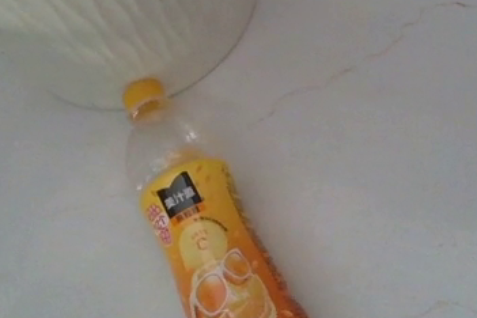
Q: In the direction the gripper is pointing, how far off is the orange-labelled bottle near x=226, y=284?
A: 14.0 centimetres.
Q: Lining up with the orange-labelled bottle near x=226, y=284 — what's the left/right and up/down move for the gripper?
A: About 0.7 centimetres to the left and 15.1 centimetres down.
